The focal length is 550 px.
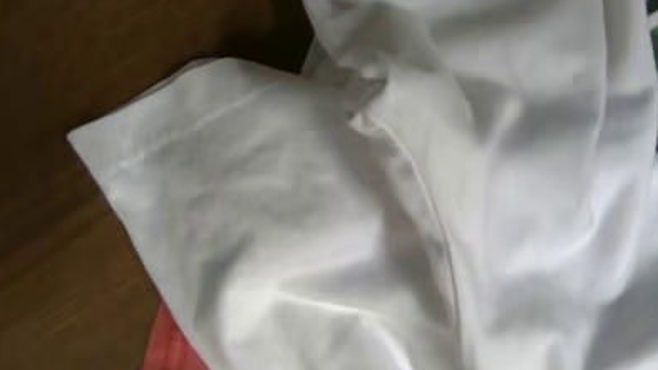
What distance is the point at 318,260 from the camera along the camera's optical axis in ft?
0.68

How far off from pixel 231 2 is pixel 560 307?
178 mm

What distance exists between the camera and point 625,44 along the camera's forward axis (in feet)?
0.68

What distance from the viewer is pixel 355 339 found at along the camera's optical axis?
21.1cm

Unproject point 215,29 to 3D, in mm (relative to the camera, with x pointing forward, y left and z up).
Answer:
(221, 45, 61)

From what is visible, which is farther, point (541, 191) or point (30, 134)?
point (30, 134)

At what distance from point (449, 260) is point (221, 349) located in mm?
93

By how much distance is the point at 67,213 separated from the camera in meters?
0.23

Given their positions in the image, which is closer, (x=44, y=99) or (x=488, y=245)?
(x=488, y=245)

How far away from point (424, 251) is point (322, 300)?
4.4 centimetres

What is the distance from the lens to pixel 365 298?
8.20 inches

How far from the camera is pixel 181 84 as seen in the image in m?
0.21

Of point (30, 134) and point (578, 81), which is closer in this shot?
point (578, 81)

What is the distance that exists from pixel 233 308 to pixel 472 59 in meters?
0.13

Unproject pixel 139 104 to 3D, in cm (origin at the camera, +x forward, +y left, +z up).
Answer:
(21.3, 7.2, 3.0)

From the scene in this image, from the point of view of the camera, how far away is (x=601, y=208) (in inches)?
8.21

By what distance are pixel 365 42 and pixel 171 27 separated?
7.9 cm

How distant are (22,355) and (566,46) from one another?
252mm

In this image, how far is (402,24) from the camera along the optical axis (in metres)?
0.20

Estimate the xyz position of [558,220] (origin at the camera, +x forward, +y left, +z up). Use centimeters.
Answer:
(20.4, -8.8, -1.4)

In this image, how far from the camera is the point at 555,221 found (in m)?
0.20
